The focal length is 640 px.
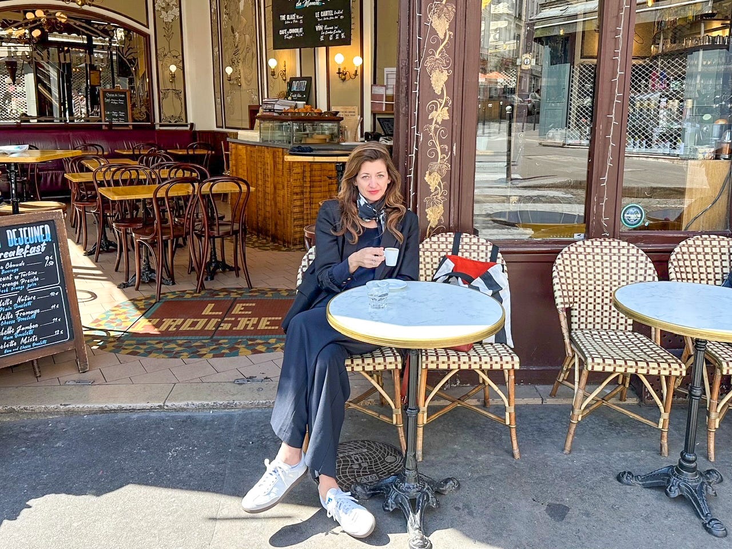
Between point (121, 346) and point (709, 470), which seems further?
point (121, 346)

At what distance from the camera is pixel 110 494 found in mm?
2490

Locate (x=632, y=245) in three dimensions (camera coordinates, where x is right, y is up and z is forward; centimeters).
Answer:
(132, 14, 317)

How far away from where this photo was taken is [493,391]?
349 centimetres

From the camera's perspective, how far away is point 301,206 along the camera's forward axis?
22.6 feet

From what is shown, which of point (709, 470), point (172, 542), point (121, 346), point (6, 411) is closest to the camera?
point (172, 542)

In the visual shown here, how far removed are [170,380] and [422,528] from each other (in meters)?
1.79

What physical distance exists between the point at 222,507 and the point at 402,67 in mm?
2232

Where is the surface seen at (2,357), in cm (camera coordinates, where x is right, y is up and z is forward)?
(-186, -42, 327)

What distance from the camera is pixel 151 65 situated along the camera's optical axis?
11859 millimetres

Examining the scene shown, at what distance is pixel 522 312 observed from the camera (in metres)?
3.43

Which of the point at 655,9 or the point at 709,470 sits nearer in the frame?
the point at 709,470

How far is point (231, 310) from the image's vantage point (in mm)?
4820

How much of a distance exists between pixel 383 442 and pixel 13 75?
1214cm

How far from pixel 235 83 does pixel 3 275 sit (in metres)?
8.96

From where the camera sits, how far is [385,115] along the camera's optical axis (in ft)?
31.0

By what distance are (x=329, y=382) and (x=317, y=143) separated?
17.5 ft

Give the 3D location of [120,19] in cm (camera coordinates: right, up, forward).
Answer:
(-446, 463, 1159)

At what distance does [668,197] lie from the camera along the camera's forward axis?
3701mm

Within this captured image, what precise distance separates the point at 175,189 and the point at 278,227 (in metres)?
2.09

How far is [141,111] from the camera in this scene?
1215cm

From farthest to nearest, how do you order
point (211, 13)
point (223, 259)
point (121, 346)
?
point (211, 13), point (223, 259), point (121, 346)

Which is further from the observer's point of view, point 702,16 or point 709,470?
point 702,16
